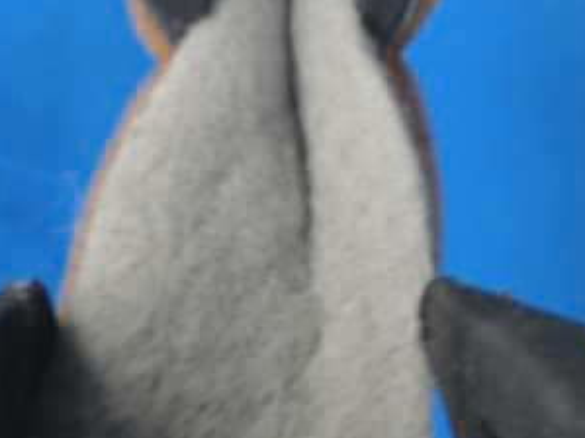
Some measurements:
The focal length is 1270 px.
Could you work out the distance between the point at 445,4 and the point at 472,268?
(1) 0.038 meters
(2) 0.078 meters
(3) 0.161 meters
2
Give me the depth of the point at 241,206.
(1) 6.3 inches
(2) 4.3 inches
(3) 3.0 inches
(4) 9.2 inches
1
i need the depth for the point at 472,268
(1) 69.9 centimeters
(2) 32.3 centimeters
2
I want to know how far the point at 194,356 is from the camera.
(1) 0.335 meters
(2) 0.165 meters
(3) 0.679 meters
2
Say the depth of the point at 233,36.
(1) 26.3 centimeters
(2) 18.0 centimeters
2
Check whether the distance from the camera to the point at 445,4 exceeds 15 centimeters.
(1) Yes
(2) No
1
